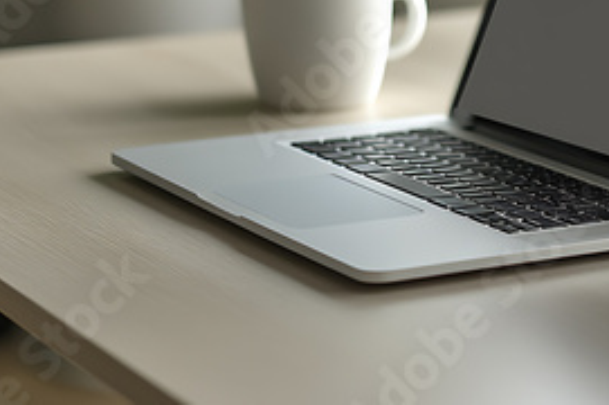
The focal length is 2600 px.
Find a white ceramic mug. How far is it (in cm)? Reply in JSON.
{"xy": [324, 30], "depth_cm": 169.0}
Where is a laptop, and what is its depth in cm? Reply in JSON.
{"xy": [585, 64], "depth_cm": 154.4}
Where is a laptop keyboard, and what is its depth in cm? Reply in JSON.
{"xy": [477, 178], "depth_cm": 148.5}
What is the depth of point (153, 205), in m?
1.465
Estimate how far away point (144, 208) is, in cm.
146.1
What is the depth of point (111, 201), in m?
1.475
